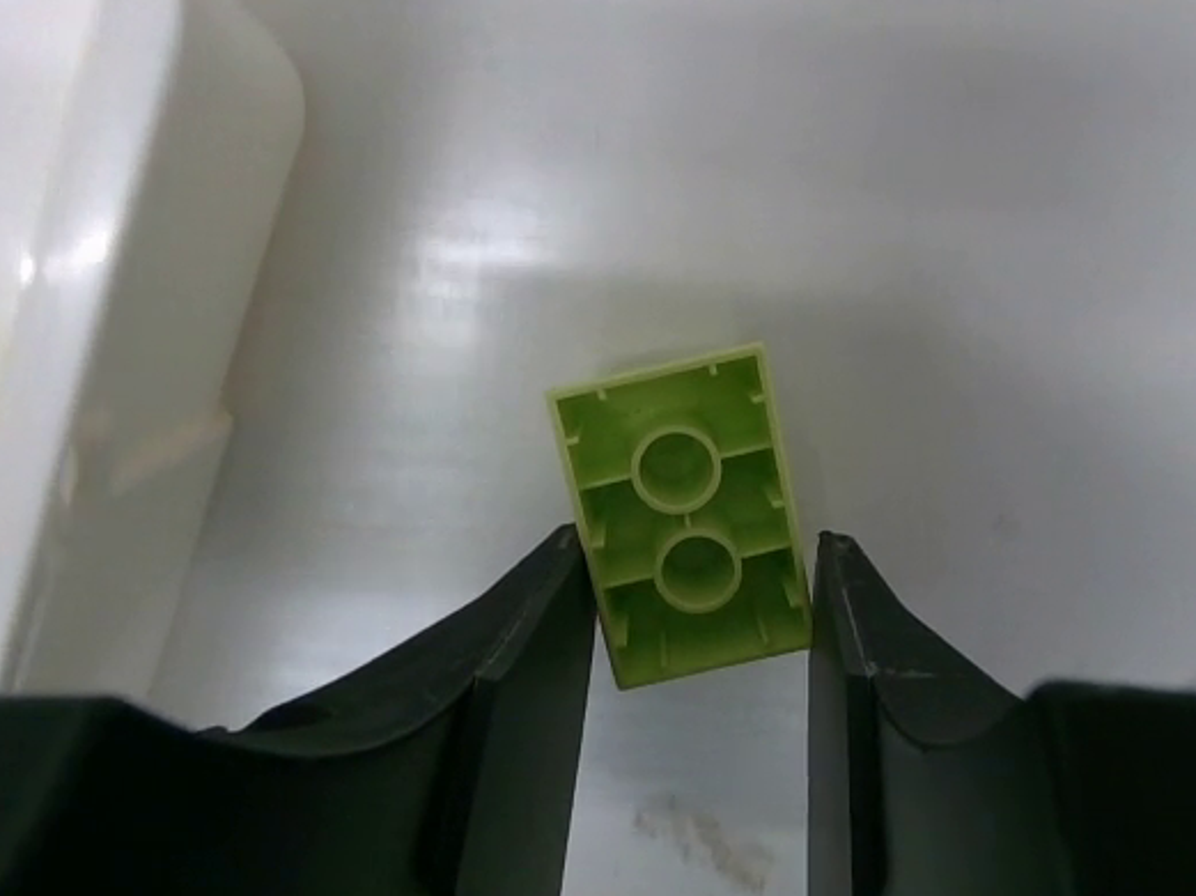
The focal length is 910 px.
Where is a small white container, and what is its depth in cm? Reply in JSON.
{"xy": [148, 136], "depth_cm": 8.5}
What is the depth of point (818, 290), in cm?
14.8
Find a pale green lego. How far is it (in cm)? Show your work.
Location: (671, 446)
Edge pixels: (654, 367), (721, 665)
Apparent size = sqrt((721 - 654)^2 + (665 - 367)^2) = 305 px
Physical size: about 4.7 cm
Depth = focal length * physical size / apparent size = 910 * 4.7 / 305 = 14.0 cm
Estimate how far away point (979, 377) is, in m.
0.154
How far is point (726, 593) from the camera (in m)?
0.134
